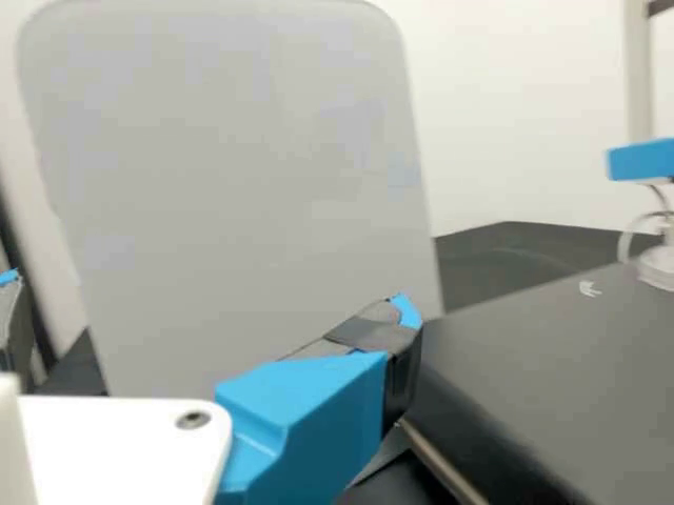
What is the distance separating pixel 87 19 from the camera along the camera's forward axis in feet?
0.82

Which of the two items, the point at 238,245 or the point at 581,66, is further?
the point at 581,66

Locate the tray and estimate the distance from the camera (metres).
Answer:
[547, 358], 0.257 metres

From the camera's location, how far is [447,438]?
0.777 feet

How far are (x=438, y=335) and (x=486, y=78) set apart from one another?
0.82 m

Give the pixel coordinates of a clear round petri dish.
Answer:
(658, 269)

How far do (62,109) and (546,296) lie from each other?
324mm

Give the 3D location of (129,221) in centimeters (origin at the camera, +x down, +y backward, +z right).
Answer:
(-1.8, -26.7, -11.6)

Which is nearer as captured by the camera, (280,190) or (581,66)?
(280,190)

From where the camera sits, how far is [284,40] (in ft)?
0.95

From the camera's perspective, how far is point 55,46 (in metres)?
0.24

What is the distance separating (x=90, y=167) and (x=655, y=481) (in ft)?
0.95

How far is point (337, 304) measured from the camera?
32.1cm

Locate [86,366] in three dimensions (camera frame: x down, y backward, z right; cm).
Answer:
(17.9, -75.8, -39.3)

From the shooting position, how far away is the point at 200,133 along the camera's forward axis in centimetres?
27.6

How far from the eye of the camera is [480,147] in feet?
3.25

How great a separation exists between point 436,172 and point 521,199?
0.19 m

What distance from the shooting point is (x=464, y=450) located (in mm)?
223

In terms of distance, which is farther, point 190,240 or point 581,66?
point 581,66
